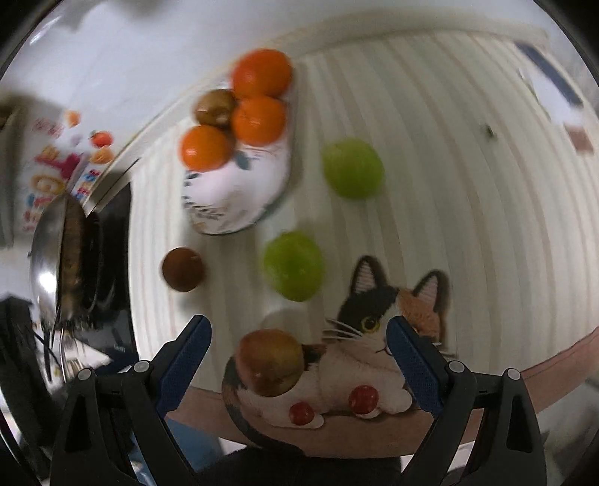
Along the camera's viewing axis, the cat-patterned mat at (374, 337) is 20 cm out.
The black stove at (112, 239) and the white patterned oval plate at (232, 202) differ in depth, and the closer of them is the white patterned oval plate.
Given the dark brown fruit at (184, 269) and the reddish-brown fruit at (271, 363), the farther one from the lens is the dark brown fruit.
The camera's distance to the point at (452, 194) comes out to 18 cm.
The brownish fruit at (215, 107) has a depth from the camera of 24 cm.
The z-distance from the camera to the point at (384, 215) is 21 cm.
In this image, the depth of the point at (415, 369) is roughly 8 cm.
